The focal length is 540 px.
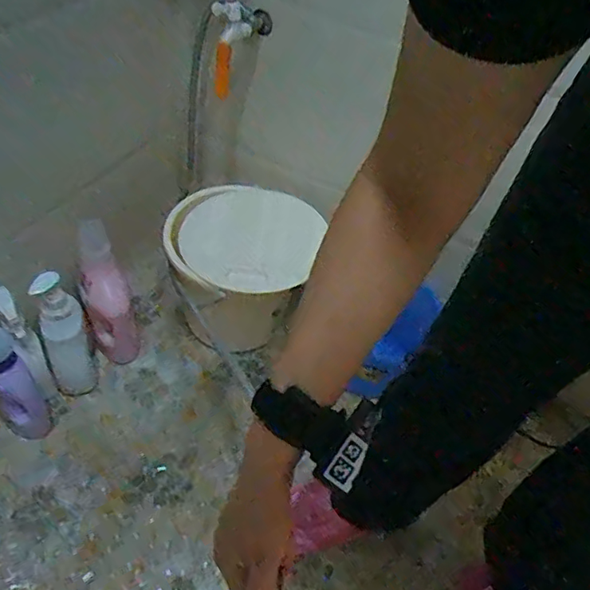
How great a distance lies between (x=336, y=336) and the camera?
0.399m

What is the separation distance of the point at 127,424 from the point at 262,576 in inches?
15.37

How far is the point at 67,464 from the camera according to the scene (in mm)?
1008

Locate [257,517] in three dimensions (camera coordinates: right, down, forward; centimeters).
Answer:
(-6.9, 41.1, 99.2)

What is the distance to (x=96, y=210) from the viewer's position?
925mm

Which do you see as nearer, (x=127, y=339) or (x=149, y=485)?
(x=149, y=485)

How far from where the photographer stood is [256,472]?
1.035m

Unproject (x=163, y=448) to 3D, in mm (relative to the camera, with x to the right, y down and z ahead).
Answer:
(-259, 303, 1058)

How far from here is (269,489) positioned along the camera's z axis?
1.021 meters

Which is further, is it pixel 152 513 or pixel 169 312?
pixel 169 312

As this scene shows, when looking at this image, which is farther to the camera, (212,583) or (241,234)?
(241,234)

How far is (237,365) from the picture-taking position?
3.880 ft

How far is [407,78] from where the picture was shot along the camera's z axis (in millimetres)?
318

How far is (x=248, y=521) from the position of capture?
38.84 inches

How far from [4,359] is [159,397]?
1.040ft

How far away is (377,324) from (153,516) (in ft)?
2.439

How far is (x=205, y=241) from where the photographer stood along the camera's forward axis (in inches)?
41.44

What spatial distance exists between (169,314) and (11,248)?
420mm

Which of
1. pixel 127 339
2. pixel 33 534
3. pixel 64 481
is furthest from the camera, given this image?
pixel 127 339

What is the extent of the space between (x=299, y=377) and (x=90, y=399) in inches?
31.55

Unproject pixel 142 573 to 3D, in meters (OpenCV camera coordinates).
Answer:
(-0.259, 0.473, 0.911)

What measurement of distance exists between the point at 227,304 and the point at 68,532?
482 millimetres

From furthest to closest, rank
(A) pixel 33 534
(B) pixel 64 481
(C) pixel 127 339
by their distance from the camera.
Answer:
(C) pixel 127 339
(B) pixel 64 481
(A) pixel 33 534
